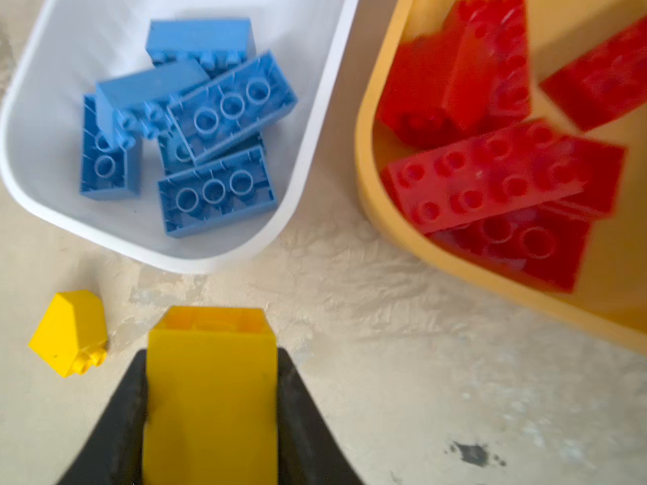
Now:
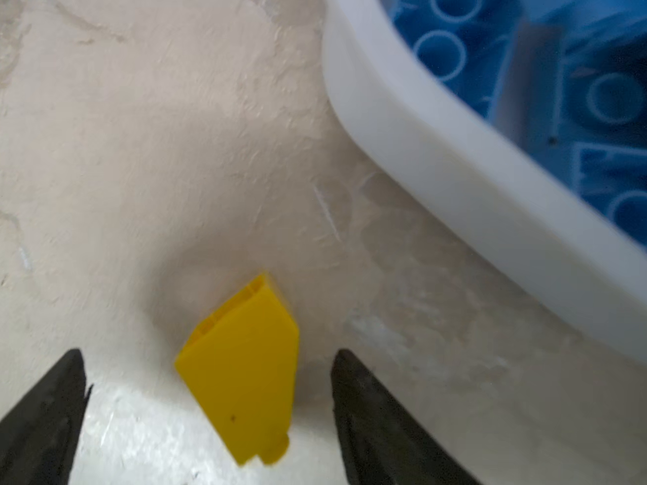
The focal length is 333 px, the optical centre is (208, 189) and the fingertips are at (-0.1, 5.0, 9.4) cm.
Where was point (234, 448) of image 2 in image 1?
[60, 370]
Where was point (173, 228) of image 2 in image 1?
[42, 290]
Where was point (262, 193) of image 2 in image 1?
[77, 252]
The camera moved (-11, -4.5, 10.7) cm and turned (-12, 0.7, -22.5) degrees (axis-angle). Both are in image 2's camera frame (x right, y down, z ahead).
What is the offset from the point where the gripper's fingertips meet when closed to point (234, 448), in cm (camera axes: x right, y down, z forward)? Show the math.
In image 1: (60, 370)
Lens distortion: small
Corrected for the turn = (60, 370) rotated by (12, -0.7, 22.5) degrees = (24, 226)
Shift in y = 226 − 448 = -222 px
Pixels from centre = 226 − 189 = 37 px
Depth = (focal length × move down − pixels from centre × move ahead) ÷ shift = (333 × (-4.5) − 37 × 10.7) ÷ (-222) = (-1498.5 − 395.9) ÷ (-222) = -1894.4 ÷ (-222) = 8.5 cm
Right of the camera ≈ 0.7 cm
Down from the camera ≈ 6.3 cm
From the fingertips = (right, down, depth) − fingertips = (0.7, 6.3, 8.5) − (-0.1, 5.0, 9.4) = (0.8, 1.3, -0.9) cm
Is that point where the fingertips would close? yes
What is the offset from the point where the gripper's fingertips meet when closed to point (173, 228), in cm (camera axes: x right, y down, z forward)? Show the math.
In image 1: (42, 290)
Lens distortion: small
Corrected for the turn = (42, 290) rotated by (12, -0.7, 22.5) degrees = (28, 150)
Shift in x = 28 − 173 = -145 px
Pixels from centre = 28 − 208 = -180 px
Depth = (focal length × move right − pixels from centre × move ahead) ÷ shift = (333 × (-11) − (-180) × 10.7) ÷ (-145) = (-3663 − (-1926)) ÷ (-145) = -1737 ÷ (-145) = 12.0 cm
Right of the camera = (x − centre x) × depth ÷ focal length = (173 − 208) × 12.0 ÷ 333 = -1.3 cm
Down from the camera = (y − centre y) × depth ÷ focal length = (228 − 189) × 12.0 ÷ 333 = 1.4 cm
From the fingertips = (right, down, depth) − fingertips = (-1.3, 1.4, 12.0) − (-0.1, 5.0, 9.4) = (-1.2, -3.6, 2.6) cm
Is that point where the fingertips would close? no
